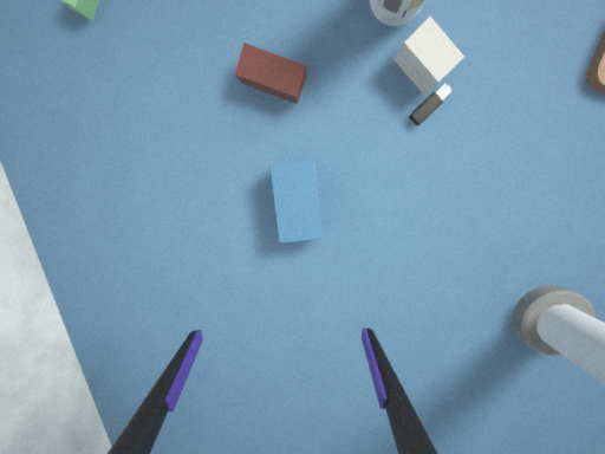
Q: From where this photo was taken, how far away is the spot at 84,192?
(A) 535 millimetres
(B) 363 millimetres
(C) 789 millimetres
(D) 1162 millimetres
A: B
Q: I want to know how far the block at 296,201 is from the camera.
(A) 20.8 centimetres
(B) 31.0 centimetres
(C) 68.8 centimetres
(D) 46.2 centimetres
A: B
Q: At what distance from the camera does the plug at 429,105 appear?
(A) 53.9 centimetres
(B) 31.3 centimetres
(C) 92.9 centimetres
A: B
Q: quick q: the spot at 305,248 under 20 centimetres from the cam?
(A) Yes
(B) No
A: B
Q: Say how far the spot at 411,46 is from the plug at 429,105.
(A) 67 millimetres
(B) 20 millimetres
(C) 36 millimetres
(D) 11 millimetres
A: A
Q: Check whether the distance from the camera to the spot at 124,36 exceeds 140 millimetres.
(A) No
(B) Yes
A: B
